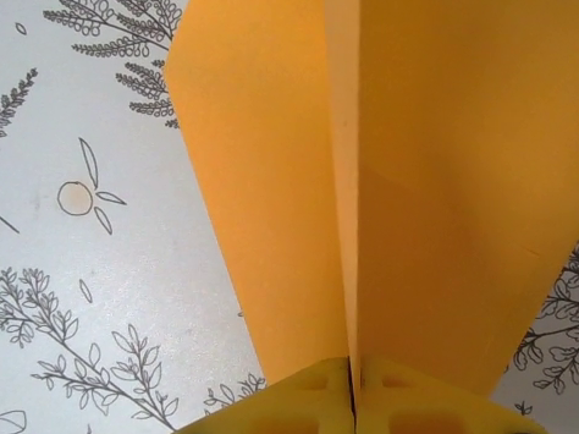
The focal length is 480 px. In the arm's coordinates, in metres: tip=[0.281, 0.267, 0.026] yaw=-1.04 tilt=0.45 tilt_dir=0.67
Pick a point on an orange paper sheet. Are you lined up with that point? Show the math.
Orange paper sheet: at (415, 91)
Going straight down, the gripper lands at: (356, 363)
Error right in the image ≈ 0.013 m
Error up in the image ≈ 0.058 m
Image right, in the arm's axes = (cos(yaw), sin(yaw)) = (cos(-1.04), sin(-1.04)) = (0.506, -0.862)
Image up, in the arm's axes = (-sin(yaw), cos(yaw)) = (0.862, 0.506)
Move = error right · image right + error up · image up = 0.013 · (0.506, -0.862) + 0.058 · (0.862, 0.506) = (0.057, 0.018) m
Target = tip + move = (0.281, 0.267) + (0.057, 0.018) = (0.338, 0.285) m
Length of the move = √(0.057² + 0.018²) = 0.060 m
Lined up (within 0.02 m)? 0.060 ≥ 0.02, so no
